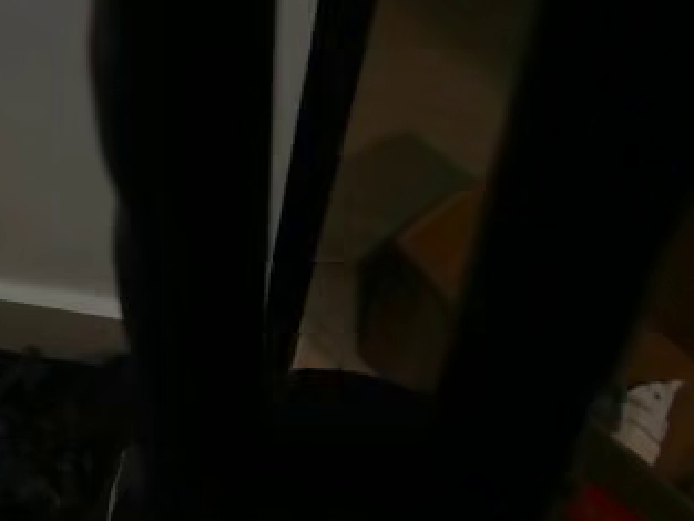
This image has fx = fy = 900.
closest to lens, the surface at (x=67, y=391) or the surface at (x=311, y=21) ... the surface at (x=311, y=21)
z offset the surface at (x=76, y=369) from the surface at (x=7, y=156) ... 17.1 centimeters
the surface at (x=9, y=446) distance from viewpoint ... 64.7 centimeters
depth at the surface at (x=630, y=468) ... 70.7 centimeters
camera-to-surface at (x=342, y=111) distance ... 59.5 centimeters
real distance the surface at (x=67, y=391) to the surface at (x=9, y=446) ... 15.6 centimeters
